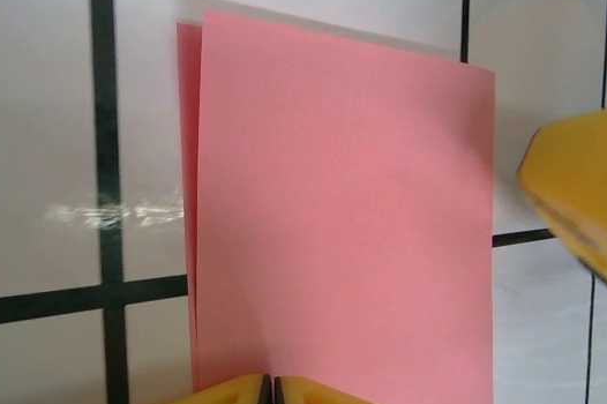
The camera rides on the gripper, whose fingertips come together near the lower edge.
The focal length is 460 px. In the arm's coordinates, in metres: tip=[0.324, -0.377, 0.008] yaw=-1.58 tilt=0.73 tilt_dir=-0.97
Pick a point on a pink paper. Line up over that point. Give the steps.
Pink paper: at (344, 151)
Spot straight below the gripper: (264, 392)
Offset right in the picture: about 0.022 m
Offset up in the picture: about 0.051 m
Picture right, in the arm's axes = (cos(yaw), sin(yaw)) = (cos(-1.58), sin(-1.58)) = (-0.009, -1.000)
Picture up, in the arm's axes = (-sin(yaw), cos(yaw)) = (1.000, -0.009)
Move = offset right * picture right + offset up * picture up = 0.022 * (-0.009, -1.000) + 0.051 * (1.000, -0.009) = (0.051, -0.022) m
New position = tip + move = (0.324, -0.377) + (0.051, -0.022) = (0.375, -0.399) m
Distance to move = sqrt(0.051^2 + (-0.022)^2) = 0.056 m
Lined up before the move (within 0.02 m)? 0.056 >= 0.02, so no
